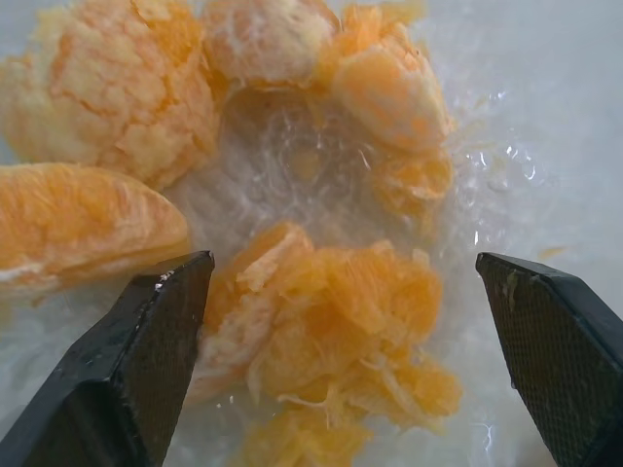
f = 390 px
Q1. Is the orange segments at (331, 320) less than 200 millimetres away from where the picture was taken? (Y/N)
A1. Y

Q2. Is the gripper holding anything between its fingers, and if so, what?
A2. Nothing is clearly gripped

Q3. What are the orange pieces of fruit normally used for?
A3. Eating

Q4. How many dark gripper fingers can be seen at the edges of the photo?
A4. Two

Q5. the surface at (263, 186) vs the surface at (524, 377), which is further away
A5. the surface at (263, 186)

